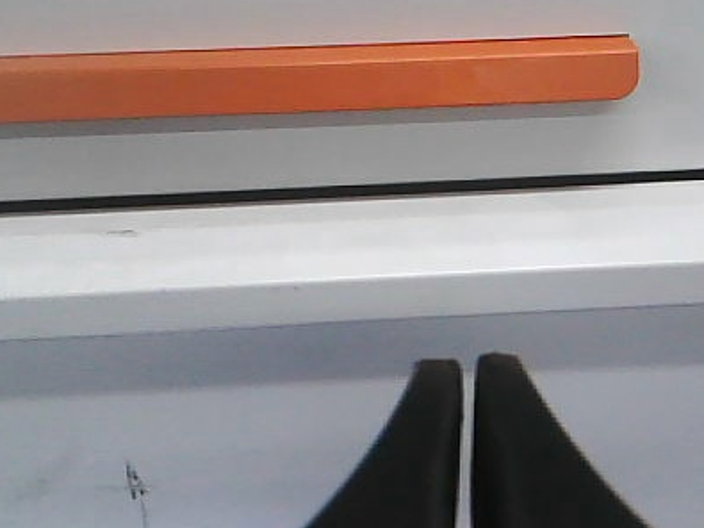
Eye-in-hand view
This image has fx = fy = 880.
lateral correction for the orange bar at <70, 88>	left
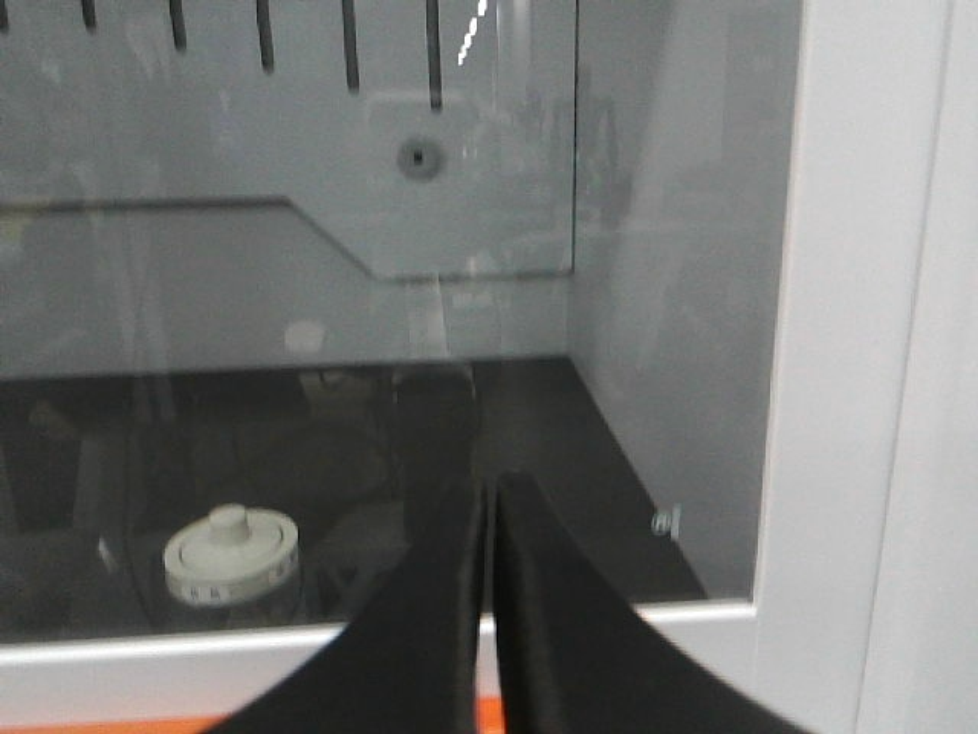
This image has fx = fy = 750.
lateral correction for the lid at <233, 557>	left
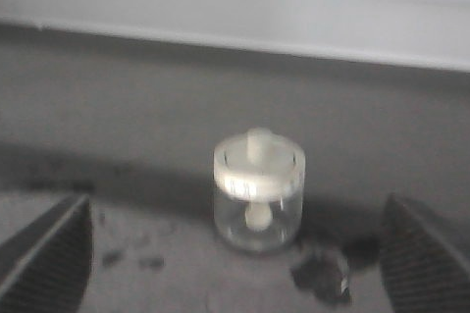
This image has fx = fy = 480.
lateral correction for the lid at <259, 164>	right
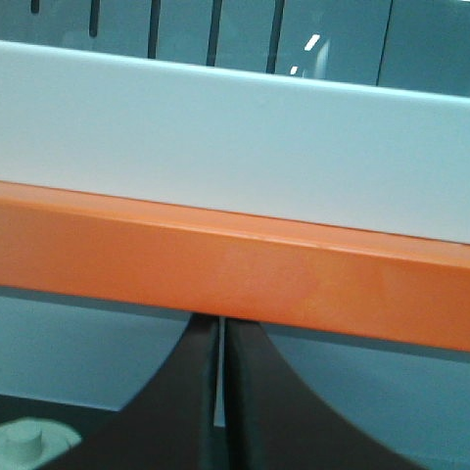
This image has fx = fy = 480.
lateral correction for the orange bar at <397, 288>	right
